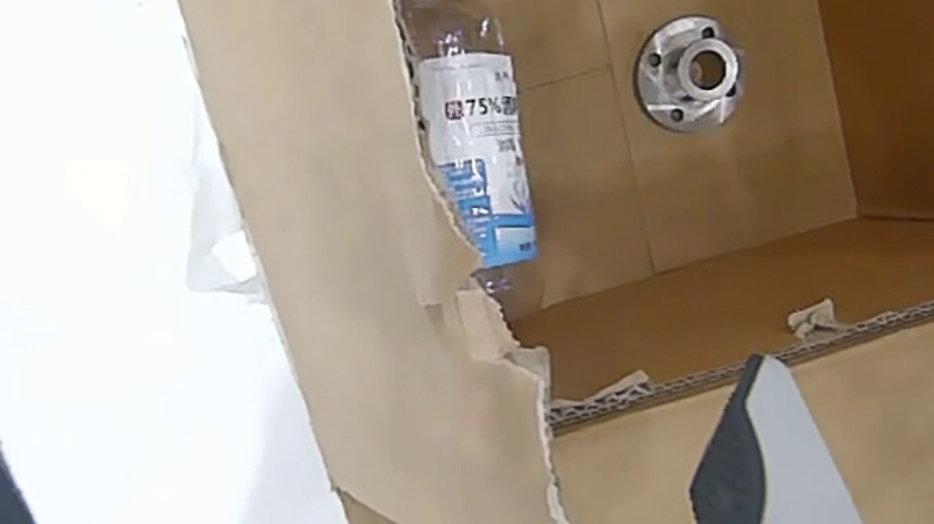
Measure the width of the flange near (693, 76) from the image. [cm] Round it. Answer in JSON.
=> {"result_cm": 5}
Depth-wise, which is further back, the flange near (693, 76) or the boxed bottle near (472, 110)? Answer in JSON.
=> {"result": "flange"}
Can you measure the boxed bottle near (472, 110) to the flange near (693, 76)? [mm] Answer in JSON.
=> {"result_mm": 136}
